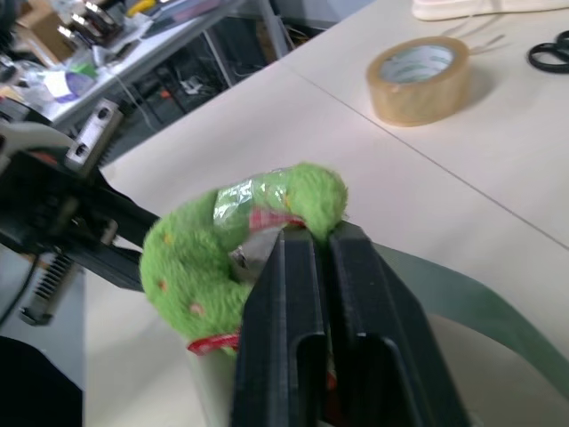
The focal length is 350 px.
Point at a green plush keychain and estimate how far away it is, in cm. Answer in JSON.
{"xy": [188, 284], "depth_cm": 10.2}
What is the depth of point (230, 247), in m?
0.108
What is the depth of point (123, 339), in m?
0.323
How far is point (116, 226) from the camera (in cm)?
16.1
